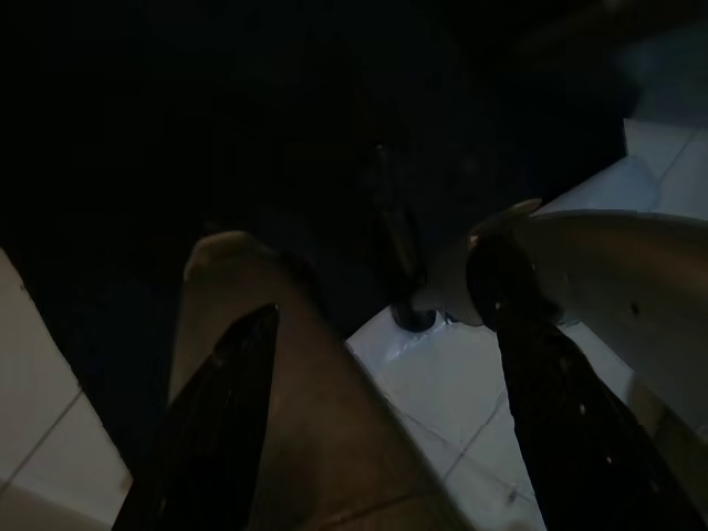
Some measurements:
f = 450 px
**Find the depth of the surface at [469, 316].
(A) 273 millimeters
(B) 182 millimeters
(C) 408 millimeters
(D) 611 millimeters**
C

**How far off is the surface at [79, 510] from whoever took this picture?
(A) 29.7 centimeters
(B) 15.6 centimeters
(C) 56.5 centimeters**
C

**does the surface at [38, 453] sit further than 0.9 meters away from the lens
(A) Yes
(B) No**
B

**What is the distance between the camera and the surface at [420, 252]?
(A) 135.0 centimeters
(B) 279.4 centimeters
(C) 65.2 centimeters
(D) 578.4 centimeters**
C

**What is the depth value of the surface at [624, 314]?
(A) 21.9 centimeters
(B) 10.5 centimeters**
A

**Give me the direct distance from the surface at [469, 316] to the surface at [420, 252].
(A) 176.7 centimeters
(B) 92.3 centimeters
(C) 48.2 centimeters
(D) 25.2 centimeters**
D

